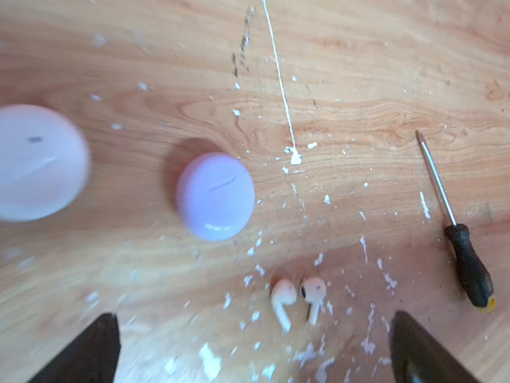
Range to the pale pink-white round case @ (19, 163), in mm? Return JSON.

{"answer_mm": 131}

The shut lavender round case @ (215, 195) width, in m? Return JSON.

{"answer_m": 0.049}

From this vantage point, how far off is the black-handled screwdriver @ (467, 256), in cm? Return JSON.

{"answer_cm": 31.6}

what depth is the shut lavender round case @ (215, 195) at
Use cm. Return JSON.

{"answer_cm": 17.7}

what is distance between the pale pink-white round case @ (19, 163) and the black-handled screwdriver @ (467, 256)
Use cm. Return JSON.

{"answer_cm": 38.8}

